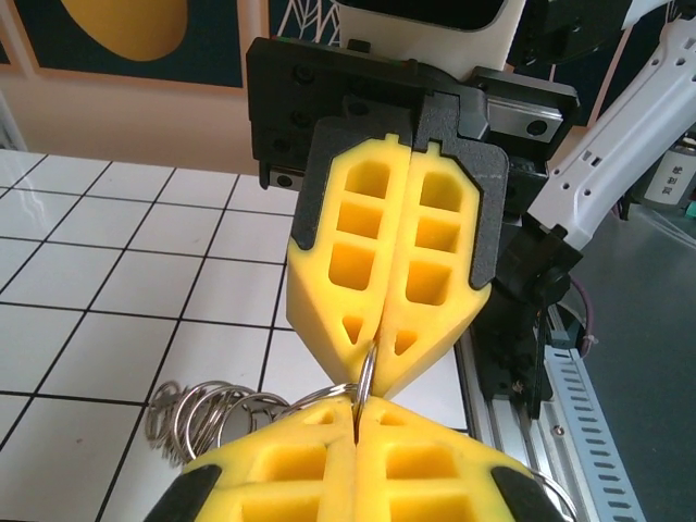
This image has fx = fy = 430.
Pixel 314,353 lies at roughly 0.112 metres from the camera.
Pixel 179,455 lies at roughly 0.359 metres from the camera.
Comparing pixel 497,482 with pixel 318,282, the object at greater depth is pixel 318,282.
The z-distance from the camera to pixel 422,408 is 0.412 metres.
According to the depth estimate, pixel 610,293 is 0.556 metres from the camera.
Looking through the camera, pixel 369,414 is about 0.081 metres away.
